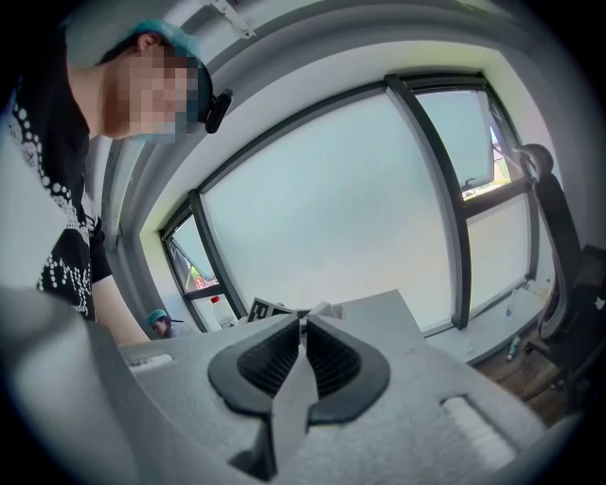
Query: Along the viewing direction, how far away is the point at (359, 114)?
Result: About 66.0 cm
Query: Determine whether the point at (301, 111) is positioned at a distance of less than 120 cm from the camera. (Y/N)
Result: Y
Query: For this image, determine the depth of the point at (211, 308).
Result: About 132.5 cm
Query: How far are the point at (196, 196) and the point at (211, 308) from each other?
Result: About 115.5 cm
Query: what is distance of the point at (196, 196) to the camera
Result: About 101.4 cm
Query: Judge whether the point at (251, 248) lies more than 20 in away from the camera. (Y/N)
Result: Y
